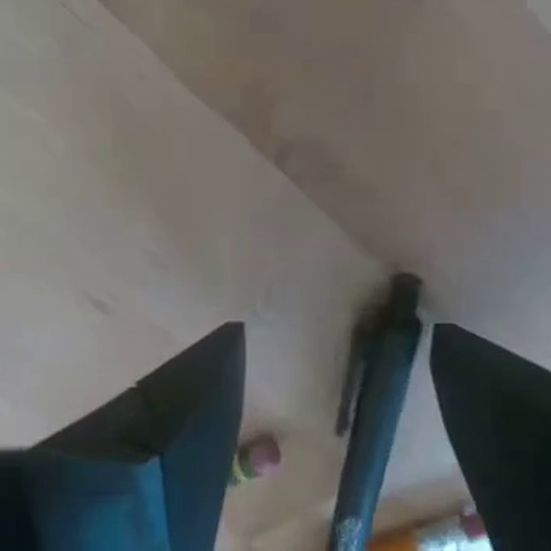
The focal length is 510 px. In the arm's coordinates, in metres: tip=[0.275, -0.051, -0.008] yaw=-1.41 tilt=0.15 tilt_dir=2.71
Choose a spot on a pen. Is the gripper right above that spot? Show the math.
Pen: at (378, 409)
Spot straight below the gripper: (348, 345)
Gap right in the picture: about 0.007 m
Gap up in the picture: about -0.012 m
Picture right, in the arm's axes = (cos(yaw), sin(yaw)) = (cos(-1.41), sin(-1.41)) = (0.160, -0.987)
Picture up, in the arm's axes = (-sin(yaw), cos(yaw)) = (0.987, 0.160)
Move = gap right * picture right + gap up * picture up = 0.007 * (0.160, -0.987) + (-0.012) * (0.987, 0.160) = (-0.011, -0.009) m
New position = tip + move = (0.275, -0.051) + (-0.011, -0.009) = (0.264, -0.060) m
Distance to move = sqrt((-0.011)^2 + (-0.009)^2) = 0.014 m
Lined up (within 0.02 m)? 0.014 < 0.02, so yes
